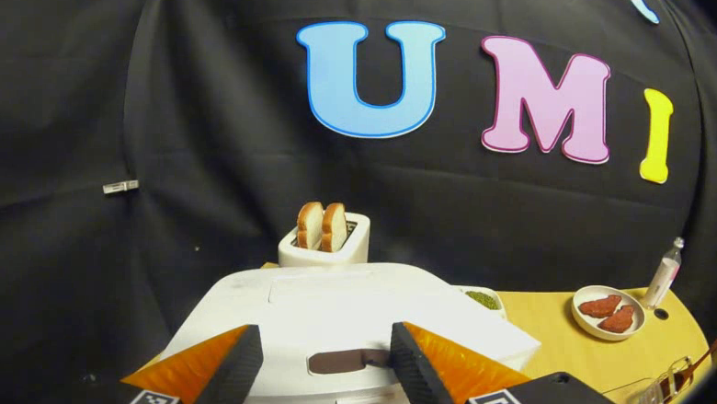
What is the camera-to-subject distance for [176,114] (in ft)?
2.079

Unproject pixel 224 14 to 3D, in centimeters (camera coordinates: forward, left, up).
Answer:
(54.9, 32.1, 55.2)

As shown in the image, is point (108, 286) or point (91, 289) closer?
point (91, 289)

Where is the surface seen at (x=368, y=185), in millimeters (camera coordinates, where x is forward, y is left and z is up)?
(634, -21, 41)

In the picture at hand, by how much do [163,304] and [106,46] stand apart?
2.945ft

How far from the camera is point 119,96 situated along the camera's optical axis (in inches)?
21.79

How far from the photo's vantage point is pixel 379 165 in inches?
24.42

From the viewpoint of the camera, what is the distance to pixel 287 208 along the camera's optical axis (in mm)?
674

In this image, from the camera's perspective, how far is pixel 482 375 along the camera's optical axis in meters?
0.089

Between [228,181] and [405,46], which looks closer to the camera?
[405,46]

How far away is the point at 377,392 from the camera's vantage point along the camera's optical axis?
0.133 metres

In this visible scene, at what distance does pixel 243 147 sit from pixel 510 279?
737 millimetres

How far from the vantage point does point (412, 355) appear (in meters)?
0.115

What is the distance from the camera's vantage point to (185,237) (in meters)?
0.727

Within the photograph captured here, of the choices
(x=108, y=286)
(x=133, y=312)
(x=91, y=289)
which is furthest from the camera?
(x=133, y=312)

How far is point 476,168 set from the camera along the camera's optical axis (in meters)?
0.600

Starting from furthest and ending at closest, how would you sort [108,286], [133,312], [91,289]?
[133,312]
[108,286]
[91,289]

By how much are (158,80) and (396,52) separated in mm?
627

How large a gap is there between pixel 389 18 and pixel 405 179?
1.358 ft

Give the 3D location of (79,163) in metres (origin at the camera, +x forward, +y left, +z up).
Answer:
(0.471, 0.677, 0.116)

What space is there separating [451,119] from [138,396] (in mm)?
648

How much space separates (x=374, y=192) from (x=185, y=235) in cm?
54.7
